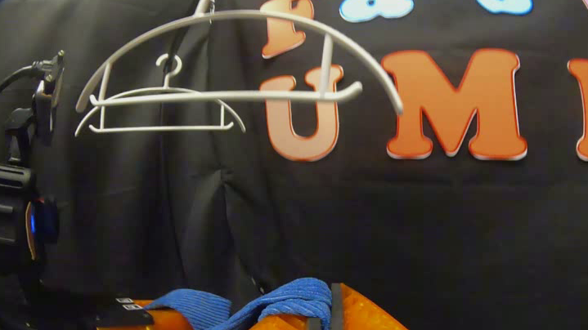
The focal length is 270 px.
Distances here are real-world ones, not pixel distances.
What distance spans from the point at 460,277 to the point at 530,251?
0.711 ft

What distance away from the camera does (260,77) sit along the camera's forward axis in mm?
938

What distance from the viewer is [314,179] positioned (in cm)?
80.3

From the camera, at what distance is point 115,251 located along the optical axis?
788mm

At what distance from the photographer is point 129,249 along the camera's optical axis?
0.833 metres

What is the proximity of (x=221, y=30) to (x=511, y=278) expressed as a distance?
156.1cm

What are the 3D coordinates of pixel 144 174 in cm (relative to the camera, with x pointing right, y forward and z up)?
(-60.4, 93.1, -3.7)

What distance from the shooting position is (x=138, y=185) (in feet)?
2.977

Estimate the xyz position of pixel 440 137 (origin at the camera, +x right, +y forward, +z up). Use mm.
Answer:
(369, 588, 82)

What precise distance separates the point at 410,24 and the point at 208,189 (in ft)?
3.097

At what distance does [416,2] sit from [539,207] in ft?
2.459

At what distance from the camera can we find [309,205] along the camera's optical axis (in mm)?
814

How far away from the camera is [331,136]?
2.512ft

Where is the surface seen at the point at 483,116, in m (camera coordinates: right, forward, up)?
(0.466, 0.517, 0.144)

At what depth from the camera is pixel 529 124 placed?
442 millimetres

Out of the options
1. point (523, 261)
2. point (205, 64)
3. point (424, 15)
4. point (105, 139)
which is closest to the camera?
point (523, 261)

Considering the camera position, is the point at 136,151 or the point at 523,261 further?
the point at 136,151

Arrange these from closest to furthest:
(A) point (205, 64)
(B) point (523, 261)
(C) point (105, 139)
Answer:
(B) point (523, 261) < (C) point (105, 139) < (A) point (205, 64)

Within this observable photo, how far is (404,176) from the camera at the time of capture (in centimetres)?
64.5

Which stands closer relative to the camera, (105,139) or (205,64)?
(105,139)

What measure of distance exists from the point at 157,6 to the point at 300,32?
0.752m

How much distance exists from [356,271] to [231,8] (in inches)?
54.41

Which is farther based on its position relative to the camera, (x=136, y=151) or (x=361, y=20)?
(x=136, y=151)
